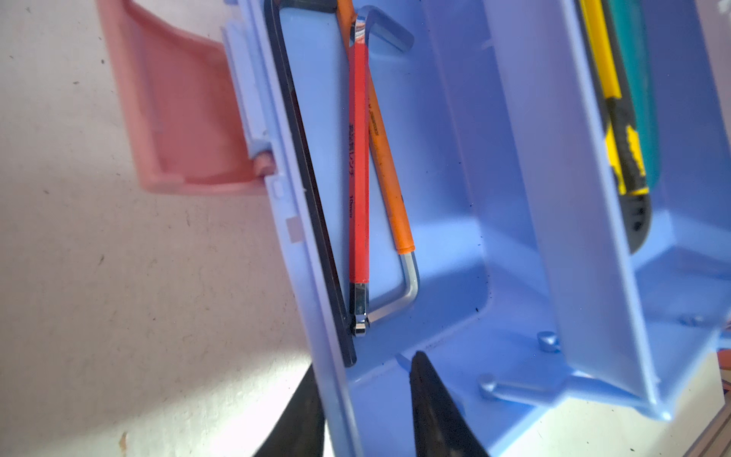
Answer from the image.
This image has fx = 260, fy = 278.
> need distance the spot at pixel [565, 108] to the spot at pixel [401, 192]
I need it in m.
0.089 metres
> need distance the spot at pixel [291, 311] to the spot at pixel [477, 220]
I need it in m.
0.132 metres
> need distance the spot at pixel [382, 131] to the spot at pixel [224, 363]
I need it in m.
0.139 metres
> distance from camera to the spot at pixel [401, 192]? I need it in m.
0.159 metres
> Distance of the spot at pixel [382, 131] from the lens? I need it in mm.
149 millimetres
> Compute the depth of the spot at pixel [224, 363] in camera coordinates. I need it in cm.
12.2 centimetres
